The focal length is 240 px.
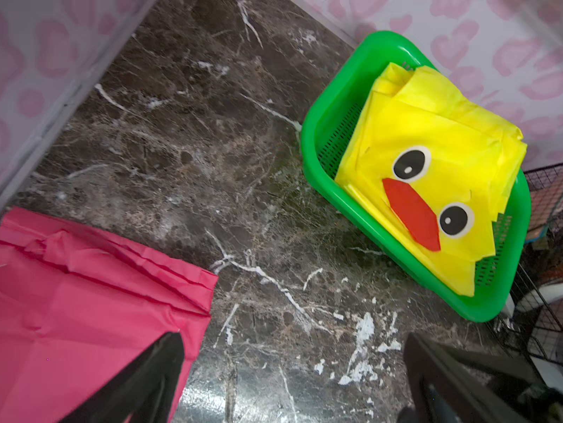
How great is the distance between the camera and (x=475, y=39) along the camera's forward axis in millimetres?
372

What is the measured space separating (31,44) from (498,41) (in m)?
0.64

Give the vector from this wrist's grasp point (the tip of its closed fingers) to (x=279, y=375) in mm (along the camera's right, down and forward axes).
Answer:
(-7, 157, 226)

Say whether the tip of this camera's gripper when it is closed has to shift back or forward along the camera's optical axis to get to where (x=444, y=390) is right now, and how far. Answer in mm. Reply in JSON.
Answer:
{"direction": "back", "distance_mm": 22}

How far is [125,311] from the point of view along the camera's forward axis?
0.25 metres

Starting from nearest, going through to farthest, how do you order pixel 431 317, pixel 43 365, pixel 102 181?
pixel 43 365 < pixel 102 181 < pixel 431 317

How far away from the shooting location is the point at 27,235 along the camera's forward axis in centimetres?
25.6

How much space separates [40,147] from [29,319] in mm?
175

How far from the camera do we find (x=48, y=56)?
0.30 m

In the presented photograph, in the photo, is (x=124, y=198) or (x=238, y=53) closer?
(x=124, y=198)

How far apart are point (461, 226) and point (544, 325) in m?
0.28

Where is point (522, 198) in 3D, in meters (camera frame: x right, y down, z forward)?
(0.399, -0.020, 0.370)

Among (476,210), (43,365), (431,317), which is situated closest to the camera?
(43,365)

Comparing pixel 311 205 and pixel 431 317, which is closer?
pixel 311 205

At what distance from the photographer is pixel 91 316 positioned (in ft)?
0.80

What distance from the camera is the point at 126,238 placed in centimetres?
28.7

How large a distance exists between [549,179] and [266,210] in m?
0.58

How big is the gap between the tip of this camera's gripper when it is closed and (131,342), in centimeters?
23.4

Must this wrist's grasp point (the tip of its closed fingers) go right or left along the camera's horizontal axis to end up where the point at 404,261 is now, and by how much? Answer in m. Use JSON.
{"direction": "right", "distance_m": 0.152}

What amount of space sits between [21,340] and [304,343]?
0.30 meters

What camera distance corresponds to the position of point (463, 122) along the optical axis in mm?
334

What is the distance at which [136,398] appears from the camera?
6.9 centimetres

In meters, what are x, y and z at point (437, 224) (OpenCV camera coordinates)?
(0.228, 0.017, 0.333)

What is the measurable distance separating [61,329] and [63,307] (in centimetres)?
1.9

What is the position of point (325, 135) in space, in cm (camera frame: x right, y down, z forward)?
(7.4, -11.7, 38.8)

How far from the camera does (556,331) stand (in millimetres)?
385
